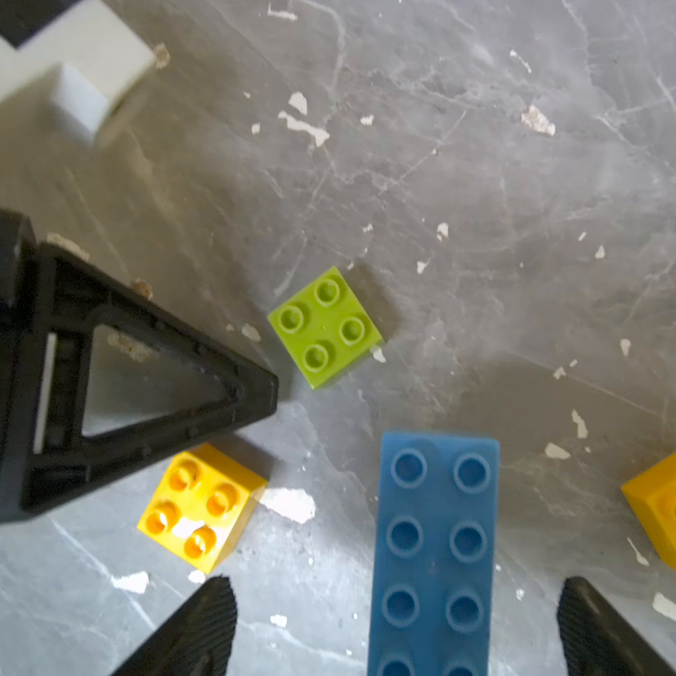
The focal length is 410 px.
If I drag the blue brick at 436,554 straight toward the yellow brick at 203,503, which way does it move in the image, left or right?
Left.

Were the photo printed and hung upside down on a wall, which of the lime brick at 326,324 or the yellow brick at 203,503 would be seen nearer the floor?
The lime brick.

To push the blue brick at 436,554 away from the yellow brick at 203,503, which side of the blue brick at 436,554 does my hand go on, right or left, from the camera's view?
Left.

Relative to the blue brick at 436,554, does the yellow brick at 203,503 belong to the foreground or the background of the shot?
The background.

Scanning upward from the bottom edge of the image, which of the blue brick at 436,554 or the lime brick at 326,324 do you hit last?
The lime brick.

